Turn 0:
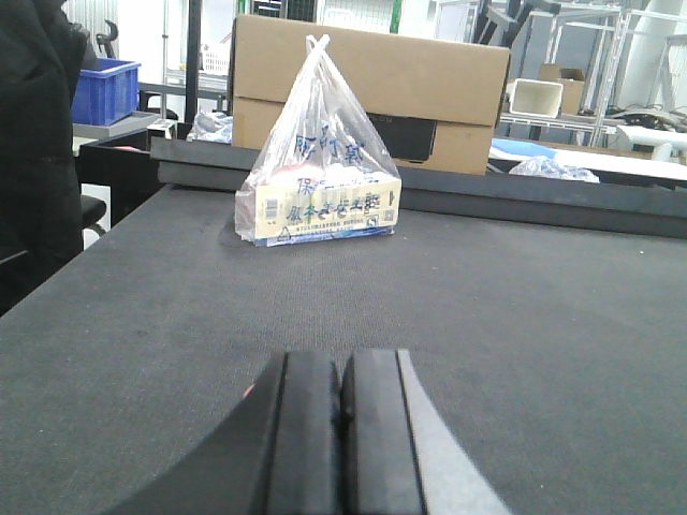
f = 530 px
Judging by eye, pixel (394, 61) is 87 centimeters from the camera.
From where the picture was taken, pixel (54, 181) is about 93 centimeters away.
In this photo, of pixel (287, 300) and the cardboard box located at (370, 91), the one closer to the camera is pixel (287, 300).
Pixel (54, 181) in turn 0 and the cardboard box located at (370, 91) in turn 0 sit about 57 centimeters from each other.
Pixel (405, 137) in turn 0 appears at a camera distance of 91 centimeters.
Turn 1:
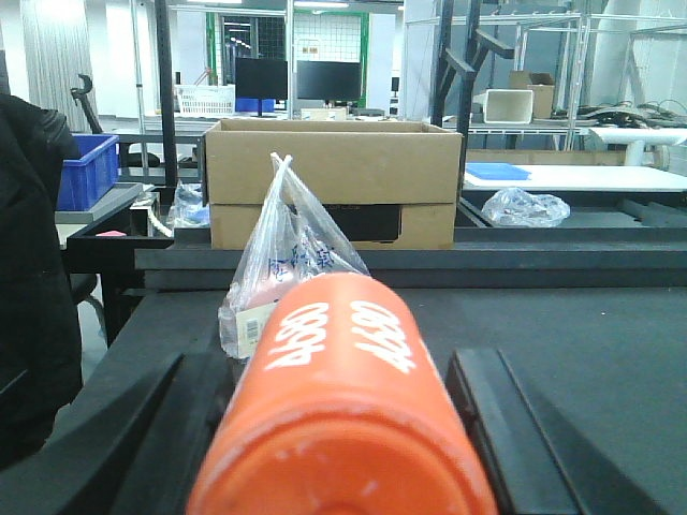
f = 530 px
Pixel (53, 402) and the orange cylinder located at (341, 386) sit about 110 centimeters from each other.
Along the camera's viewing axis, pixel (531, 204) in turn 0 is 93 centimeters out.
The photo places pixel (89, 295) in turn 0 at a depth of 50 centimeters.
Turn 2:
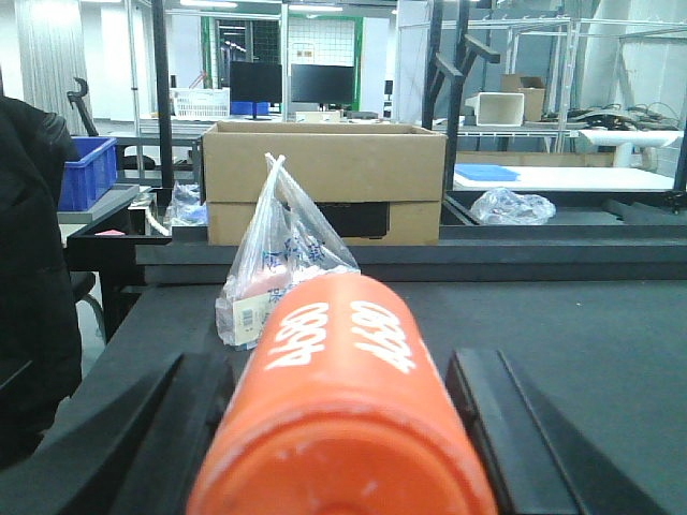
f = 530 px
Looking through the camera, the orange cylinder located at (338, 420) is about 8 centimeters away.
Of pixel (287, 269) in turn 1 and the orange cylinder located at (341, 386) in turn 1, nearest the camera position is the orange cylinder located at (341, 386) in turn 1.
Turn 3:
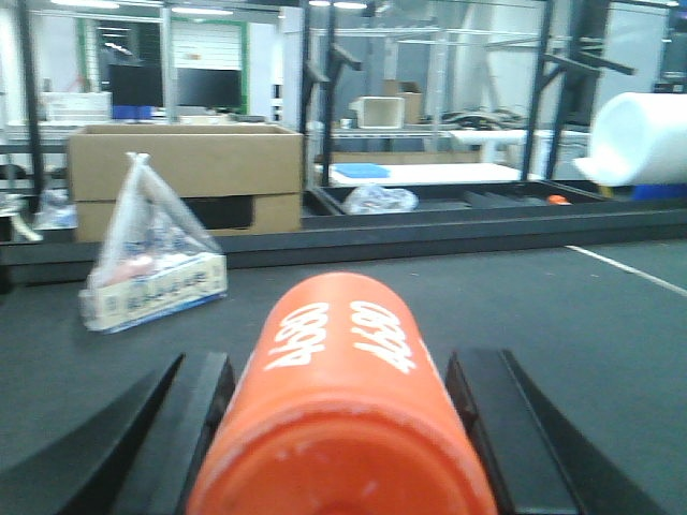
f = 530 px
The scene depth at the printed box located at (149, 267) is 83 centimeters.
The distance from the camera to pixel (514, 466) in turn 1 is 7 centimeters.
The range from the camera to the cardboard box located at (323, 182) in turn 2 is 97 centimeters.
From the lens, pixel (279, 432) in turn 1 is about 8 centimeters away.
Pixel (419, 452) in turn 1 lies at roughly 8 centimeters from the camera.
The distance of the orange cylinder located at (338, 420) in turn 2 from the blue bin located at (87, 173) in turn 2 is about 159 centimeters.
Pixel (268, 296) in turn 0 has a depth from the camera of 54 centimeters.
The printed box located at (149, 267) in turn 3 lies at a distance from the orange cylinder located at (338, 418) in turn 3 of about 80 centimeters.
